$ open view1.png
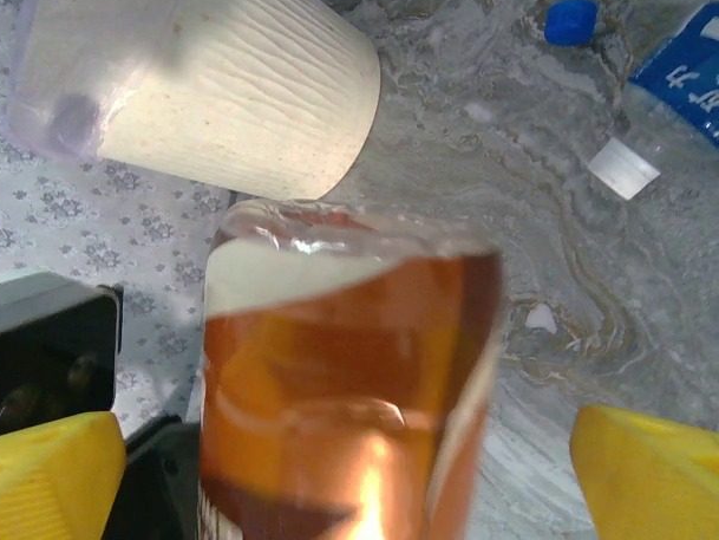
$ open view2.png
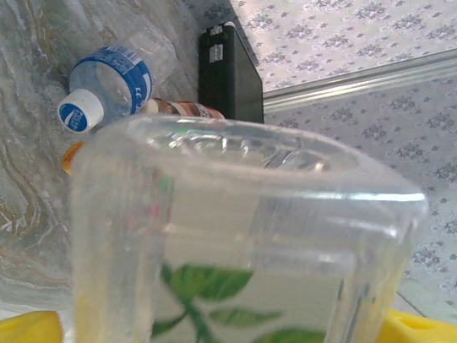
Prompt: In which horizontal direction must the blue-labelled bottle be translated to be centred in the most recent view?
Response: right

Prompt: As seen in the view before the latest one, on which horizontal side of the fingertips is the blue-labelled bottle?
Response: right

